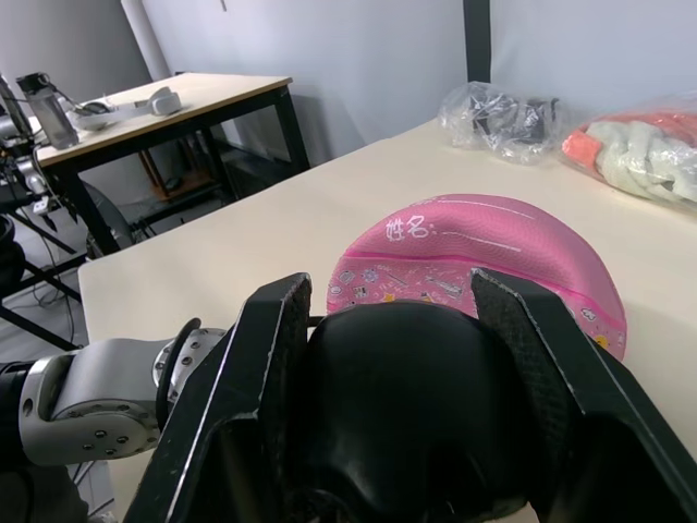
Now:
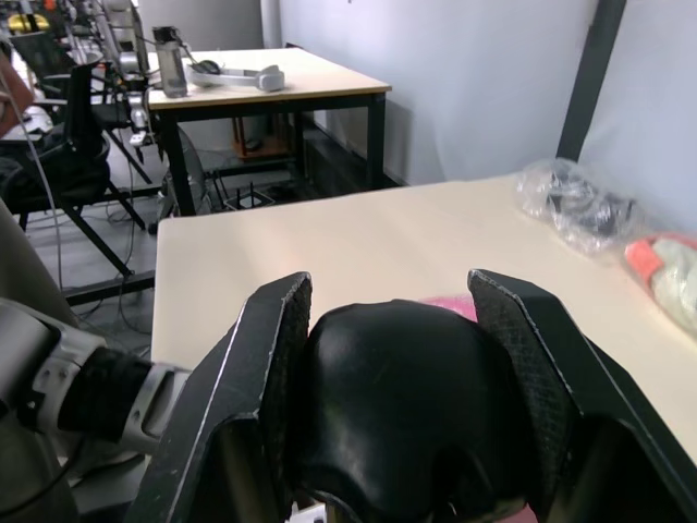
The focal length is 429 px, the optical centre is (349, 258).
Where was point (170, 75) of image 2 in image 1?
[55, 128]
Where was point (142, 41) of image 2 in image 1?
[13, 102]
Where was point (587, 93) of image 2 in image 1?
[478, 20]
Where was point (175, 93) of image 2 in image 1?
[66, 143]
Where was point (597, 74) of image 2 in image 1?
[481, 0]
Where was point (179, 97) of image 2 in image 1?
[71, 146]
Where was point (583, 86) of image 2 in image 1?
[472, 16]
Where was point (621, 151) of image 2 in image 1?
[527, 65]
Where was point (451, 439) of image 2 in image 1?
on the gripper
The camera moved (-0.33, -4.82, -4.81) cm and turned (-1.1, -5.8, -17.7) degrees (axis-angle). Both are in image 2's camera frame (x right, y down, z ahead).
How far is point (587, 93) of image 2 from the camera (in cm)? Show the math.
In image 1: (478, 20)
Lens distortion: small
Without the rotation = (478, 20) rotated by (1.1, 5.8, 17.7) degrees = (601, 58)
Parallax in y = 58 - 93 = -35 px
Pixels from centre = 58 - 258 = -200 px
Depth = (focal length * move down - pixels from centre * move ahead) / parallax = (429 * (-4.82) - (-200) * (-4.81)) / (-35) = (-2067.78 - 962) / (-35) = -3029.78 / (-35) = 86.6 cm
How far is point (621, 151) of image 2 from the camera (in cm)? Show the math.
In image 1: (527, 65)
Lens distortion: small
Without the rotation = (527, 65) rotated by (1.1, 5.8, 17.7) degrees = (638, 118)
Parallax in y = 118 - 151 = -33 px
Pixels from centre = 118 - 258 = -140 px
Depth = (focal length * move down - pixels from centre * move ahead) / parallax = (429 * (-4.82) - (-140) * (-4.81)) / (-33) = (-2067.78 - 673.4) / (-33) = -2741.18 / (-33) = 83.1 cm
